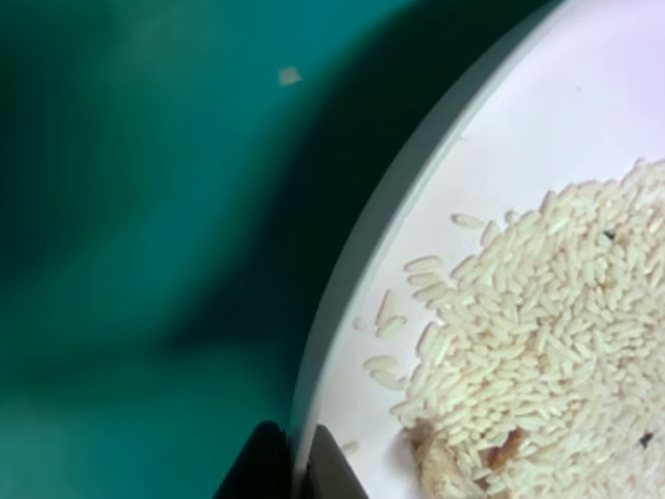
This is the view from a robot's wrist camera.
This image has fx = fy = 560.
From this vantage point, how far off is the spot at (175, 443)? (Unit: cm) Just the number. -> 12.4
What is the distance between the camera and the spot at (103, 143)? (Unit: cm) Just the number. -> 10.1
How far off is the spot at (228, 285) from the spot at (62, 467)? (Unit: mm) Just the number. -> 52
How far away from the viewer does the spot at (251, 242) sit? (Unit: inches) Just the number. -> 4.8
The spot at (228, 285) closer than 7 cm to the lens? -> no
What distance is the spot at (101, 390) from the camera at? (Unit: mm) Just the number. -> 112
